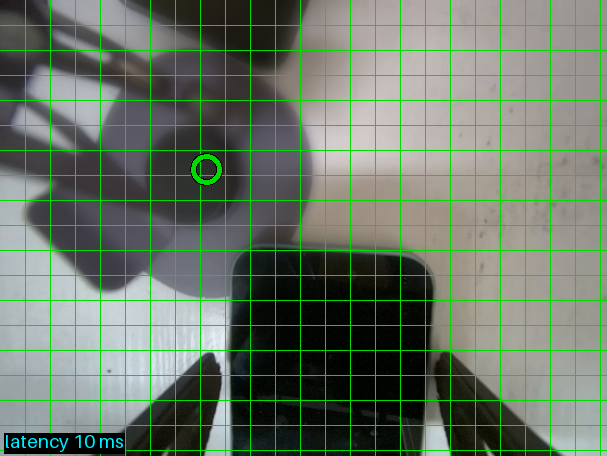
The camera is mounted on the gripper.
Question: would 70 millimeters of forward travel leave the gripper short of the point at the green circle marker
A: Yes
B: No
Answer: B: No

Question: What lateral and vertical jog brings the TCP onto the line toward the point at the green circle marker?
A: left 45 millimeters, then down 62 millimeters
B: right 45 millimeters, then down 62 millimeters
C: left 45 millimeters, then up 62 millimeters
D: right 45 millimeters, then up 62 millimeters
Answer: C: left 45 millimeters, then up 62 millimeters

